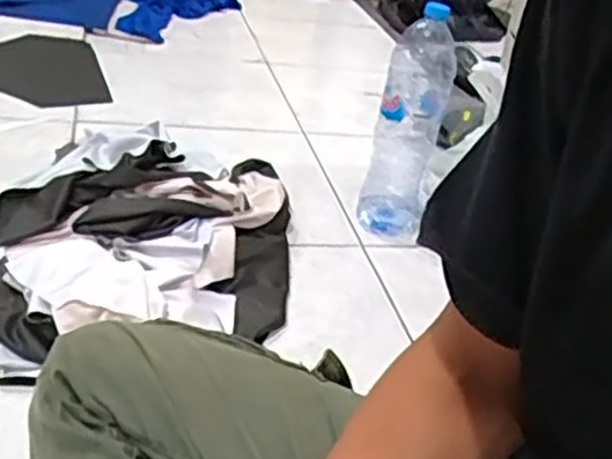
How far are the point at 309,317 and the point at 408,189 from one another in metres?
0.31

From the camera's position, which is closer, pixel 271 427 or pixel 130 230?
pixel 271 427

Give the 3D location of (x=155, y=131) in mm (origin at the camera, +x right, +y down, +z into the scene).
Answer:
(-232, -152, 1199)

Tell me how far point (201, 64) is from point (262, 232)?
768mm

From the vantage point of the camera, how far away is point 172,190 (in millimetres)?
997

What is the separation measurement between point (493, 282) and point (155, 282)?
1.824 ft

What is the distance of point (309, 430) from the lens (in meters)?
0.55

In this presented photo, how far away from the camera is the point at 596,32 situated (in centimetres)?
27.4

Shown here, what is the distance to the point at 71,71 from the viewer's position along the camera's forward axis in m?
1.52

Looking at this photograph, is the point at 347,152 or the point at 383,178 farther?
the point at 347,152

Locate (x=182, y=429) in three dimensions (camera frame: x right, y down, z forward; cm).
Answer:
(-8.7, 14.0, 54.4)

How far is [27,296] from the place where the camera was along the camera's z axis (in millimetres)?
821

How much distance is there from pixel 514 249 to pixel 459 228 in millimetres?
48

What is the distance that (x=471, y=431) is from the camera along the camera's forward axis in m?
0.42

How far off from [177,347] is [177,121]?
0.74 m

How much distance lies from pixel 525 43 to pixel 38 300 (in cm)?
62.1

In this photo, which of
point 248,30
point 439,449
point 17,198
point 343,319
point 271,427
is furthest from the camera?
point 248,30

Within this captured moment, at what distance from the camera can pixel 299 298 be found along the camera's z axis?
91.2cm

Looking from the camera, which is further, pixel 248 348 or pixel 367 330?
pixel 367 330

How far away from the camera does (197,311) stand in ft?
2.73

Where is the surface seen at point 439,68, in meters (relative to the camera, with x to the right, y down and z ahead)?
(0.177, -0.214, 1.031)

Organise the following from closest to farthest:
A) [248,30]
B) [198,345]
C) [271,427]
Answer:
[271,427]
[198,345]
[248,30]

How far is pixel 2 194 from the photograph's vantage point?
3.393 ft
